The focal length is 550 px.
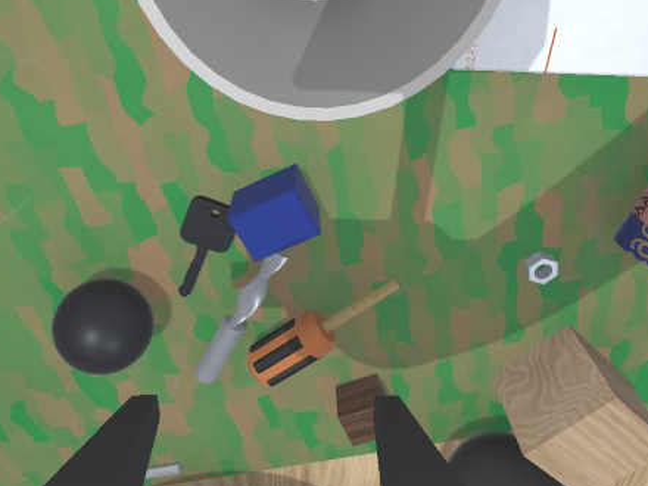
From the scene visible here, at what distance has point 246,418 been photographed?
1.014 feet

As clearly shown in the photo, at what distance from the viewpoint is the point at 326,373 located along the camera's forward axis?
293 millimetres

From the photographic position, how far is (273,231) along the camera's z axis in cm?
21.7

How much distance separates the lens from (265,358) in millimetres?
259

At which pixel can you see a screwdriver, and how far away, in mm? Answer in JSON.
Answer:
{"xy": [305, 339], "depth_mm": 253}

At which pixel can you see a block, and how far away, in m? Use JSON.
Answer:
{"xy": [274, 214], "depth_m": 0.213}

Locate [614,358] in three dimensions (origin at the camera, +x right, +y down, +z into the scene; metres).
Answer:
(0.156, 0.062, 0.295)

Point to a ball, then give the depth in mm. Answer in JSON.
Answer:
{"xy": [102, 326], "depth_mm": 225}

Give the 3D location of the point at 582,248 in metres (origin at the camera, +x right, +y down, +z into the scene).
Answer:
(0.121, 0.003, 0.258)

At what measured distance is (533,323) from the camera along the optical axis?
0.920 ft

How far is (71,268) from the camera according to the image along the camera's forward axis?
0.254 meters

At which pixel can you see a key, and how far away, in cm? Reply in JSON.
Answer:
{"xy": [205, 234], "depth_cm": 24.3}

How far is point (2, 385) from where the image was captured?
28.9cm

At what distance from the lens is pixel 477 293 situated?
270 mm

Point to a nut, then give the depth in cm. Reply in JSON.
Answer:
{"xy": [544, 273], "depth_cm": 26.1}
